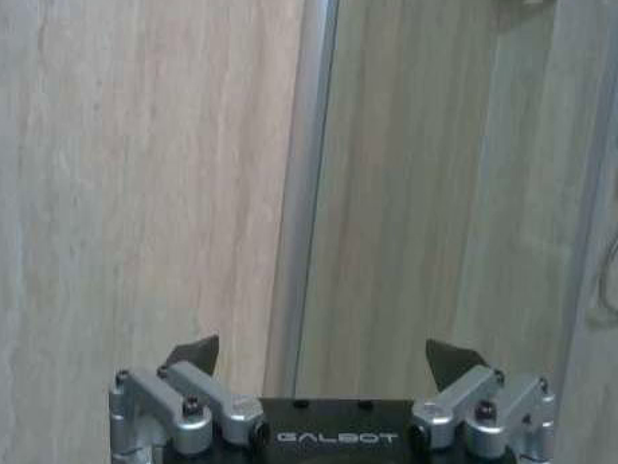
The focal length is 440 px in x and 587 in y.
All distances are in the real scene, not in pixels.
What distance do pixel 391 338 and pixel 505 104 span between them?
259 millimetres

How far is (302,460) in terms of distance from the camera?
11.9cm

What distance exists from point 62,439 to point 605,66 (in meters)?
0.63

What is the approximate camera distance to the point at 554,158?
18.38 inches

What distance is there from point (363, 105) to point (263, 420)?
1.687 ft

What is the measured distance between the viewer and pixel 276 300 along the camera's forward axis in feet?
2.18

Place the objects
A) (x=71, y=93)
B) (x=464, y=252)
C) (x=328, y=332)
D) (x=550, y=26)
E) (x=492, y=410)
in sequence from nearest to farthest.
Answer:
(x=492, y=410) → (x=71, y=93) → (x=550, y=26) → (x=464, y=252) → (x=328, y=332)

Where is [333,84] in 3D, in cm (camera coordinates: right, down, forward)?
(3.6, -16.0, 62.7)

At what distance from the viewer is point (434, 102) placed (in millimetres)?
544

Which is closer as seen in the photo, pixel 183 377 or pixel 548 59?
pixel 183 377

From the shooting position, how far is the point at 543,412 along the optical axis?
14.4cm

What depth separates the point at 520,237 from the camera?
0.49m

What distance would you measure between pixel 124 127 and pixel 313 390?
1.280ft

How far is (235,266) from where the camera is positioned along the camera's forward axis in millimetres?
605

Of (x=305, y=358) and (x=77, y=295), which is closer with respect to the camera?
(x=77, y=295)

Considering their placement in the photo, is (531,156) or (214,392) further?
(531,156)

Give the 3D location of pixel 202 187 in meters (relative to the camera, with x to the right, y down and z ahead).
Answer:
(-0.132, -0.041, 0.540)

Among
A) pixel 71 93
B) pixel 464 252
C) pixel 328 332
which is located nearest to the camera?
pixel 71 93

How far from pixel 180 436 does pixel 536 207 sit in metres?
0.46

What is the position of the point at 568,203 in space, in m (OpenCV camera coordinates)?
(0.272, -0.022, 0.460)

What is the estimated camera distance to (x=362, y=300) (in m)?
0.61

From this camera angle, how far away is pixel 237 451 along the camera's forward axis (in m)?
0.12

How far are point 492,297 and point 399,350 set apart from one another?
130 millimetres
